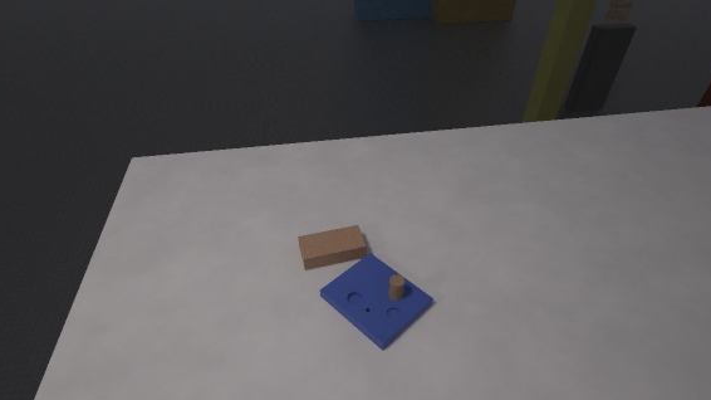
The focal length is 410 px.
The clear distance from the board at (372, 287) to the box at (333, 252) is 0.5 cm.
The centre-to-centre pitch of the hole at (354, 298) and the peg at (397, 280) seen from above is 4.5 cm.
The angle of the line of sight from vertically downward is 51 deg.
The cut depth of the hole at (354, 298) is 0.5 cm.
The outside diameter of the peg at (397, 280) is 1.6 cm.
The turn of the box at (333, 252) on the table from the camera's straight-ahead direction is 75 deg.
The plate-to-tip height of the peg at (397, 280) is 2.5 cm.
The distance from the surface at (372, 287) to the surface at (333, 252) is 6.5 cm.
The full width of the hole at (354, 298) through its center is 1.7 cm.
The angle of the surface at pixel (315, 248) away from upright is 89 deg.
